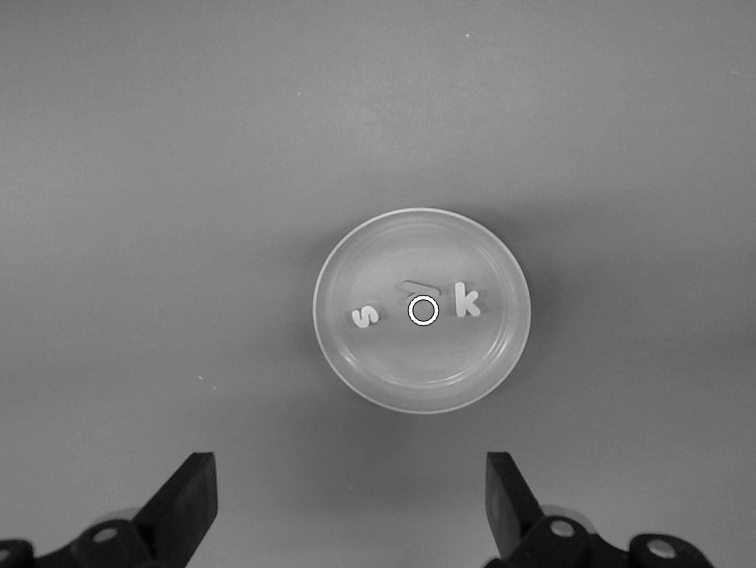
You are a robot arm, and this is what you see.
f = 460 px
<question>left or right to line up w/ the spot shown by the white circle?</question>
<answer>Right.</answer>
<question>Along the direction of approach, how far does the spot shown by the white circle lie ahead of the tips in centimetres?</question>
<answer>27.1 cm.</answer>
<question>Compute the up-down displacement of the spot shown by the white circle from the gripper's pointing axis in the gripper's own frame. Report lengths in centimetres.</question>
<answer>1.8 cm up.</answer>
